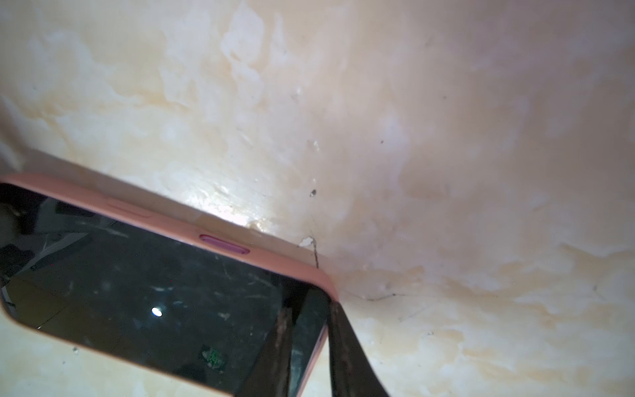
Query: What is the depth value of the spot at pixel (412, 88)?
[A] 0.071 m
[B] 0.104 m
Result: A
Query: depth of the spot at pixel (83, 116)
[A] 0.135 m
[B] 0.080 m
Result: B
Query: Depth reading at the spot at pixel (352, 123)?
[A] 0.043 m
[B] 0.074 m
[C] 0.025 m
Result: B
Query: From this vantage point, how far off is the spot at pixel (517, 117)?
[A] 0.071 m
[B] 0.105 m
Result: A
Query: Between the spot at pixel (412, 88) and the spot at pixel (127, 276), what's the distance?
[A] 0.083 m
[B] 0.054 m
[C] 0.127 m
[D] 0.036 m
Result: C
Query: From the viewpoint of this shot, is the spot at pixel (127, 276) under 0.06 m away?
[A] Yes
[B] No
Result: B
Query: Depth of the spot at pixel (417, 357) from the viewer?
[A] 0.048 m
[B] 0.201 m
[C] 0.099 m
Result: C
